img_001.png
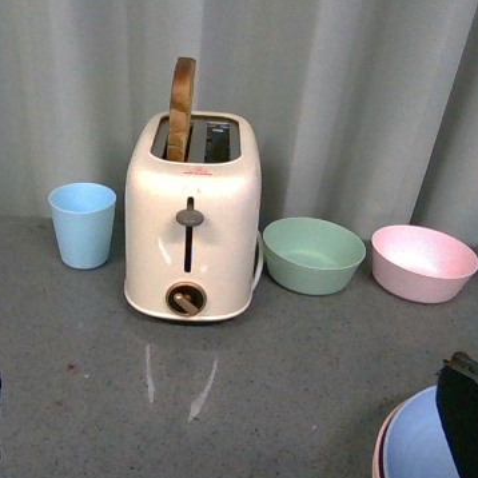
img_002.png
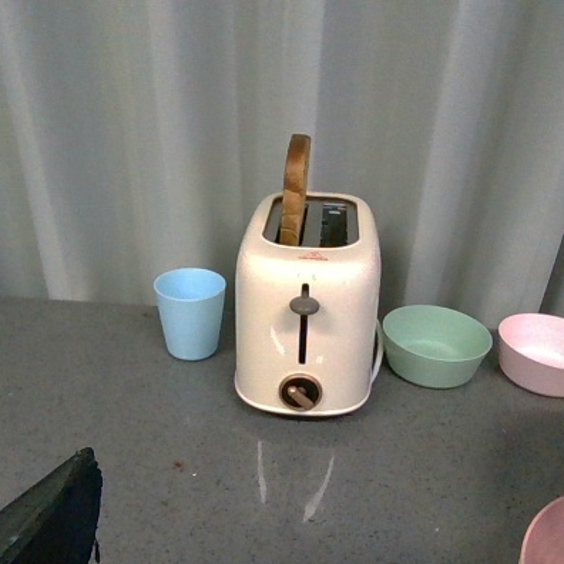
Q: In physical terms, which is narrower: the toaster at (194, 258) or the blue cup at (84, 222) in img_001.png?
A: The blue cup.
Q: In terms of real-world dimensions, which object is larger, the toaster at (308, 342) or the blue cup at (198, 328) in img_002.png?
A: The toaster.
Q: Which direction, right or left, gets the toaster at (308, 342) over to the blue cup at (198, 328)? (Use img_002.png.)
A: Left.
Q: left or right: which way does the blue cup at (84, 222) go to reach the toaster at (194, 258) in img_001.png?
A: Right.
